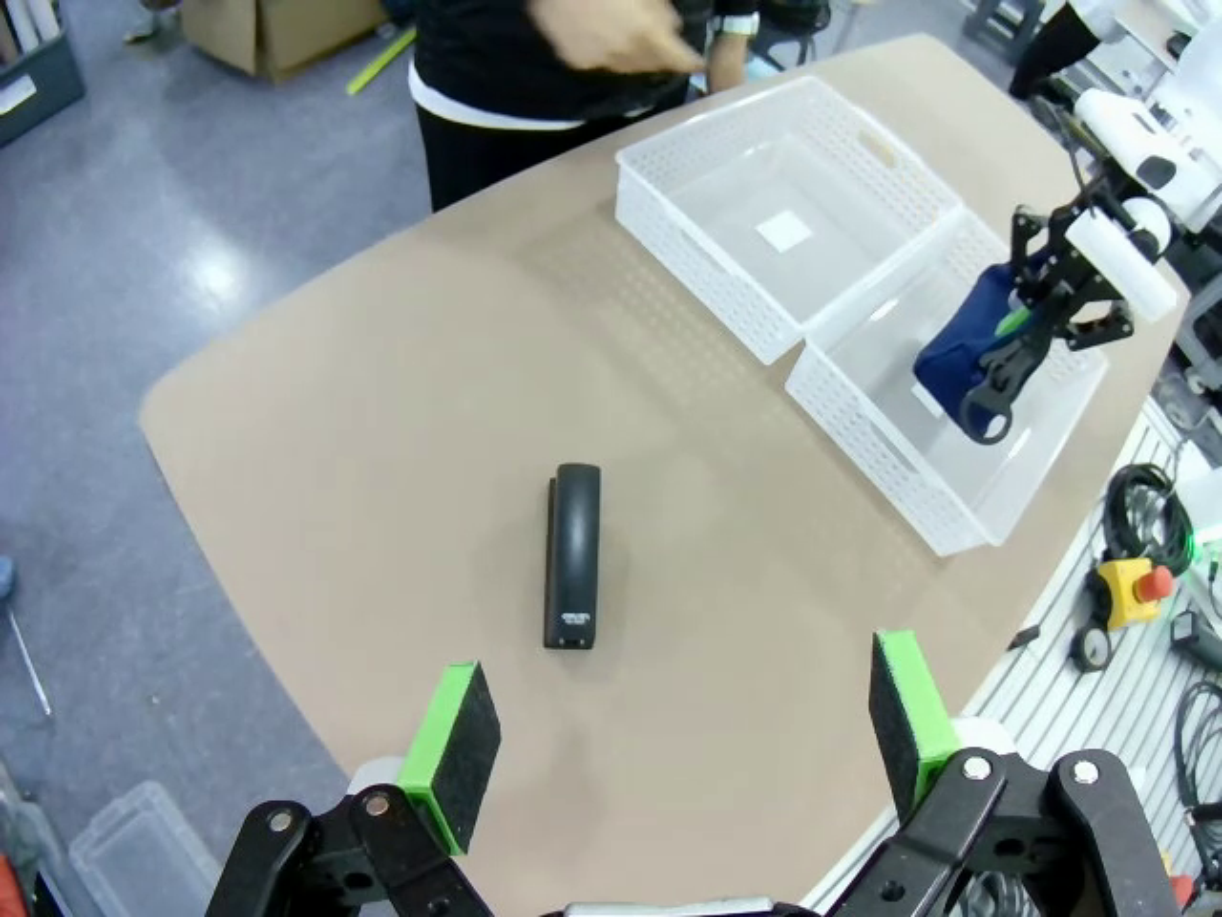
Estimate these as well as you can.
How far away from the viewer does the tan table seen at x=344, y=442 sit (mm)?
It's 475 mm away.
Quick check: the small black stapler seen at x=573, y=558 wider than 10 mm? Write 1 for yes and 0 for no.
1
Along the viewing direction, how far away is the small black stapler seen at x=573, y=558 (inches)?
It's roughly 16.6 in from the lens.
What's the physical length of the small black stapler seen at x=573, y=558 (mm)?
Approximately 116 mm.
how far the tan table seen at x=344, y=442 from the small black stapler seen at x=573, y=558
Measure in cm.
About 19.3 cm, straight-line.
